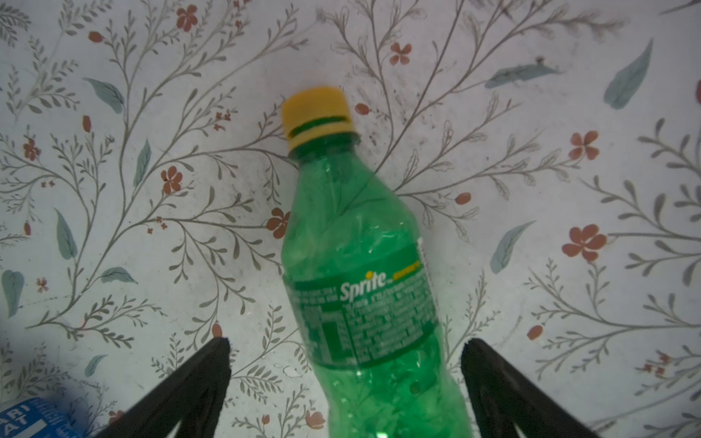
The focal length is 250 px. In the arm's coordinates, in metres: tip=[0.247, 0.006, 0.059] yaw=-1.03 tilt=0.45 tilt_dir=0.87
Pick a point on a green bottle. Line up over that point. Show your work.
Green bottle: at (356, 276)
Where the gripper would land: (349, 353)
Gap right in the picture ≈ 0.003 m
Gap up in the picture ≈ 0.028 m
Picture right, in the arm's axes = (cos(yaw), sin(yaw)) = (cos(-1.03), sin(-1.03)) = (0.515, -0.857)
Picture up, in the arm's axes = (-sin(yaw), cos(yaw)) = (0.857, 0.515)
Move = gap right × picture right + gap up × picture up = 0.003 × (0.515, -0.857) + 0.028 × (0.857, 0.515) = (0.026, 0.012) m
Target = tip + move = (0.247, 0.006) + (0.026, 0.012) = (0.273, 0.018) m
Length of the move = √(0.026² + 0.012²) = 0.029 m
Lined up to begin with (within 0.02 m)? 0.029 ≥ 0.02, so no
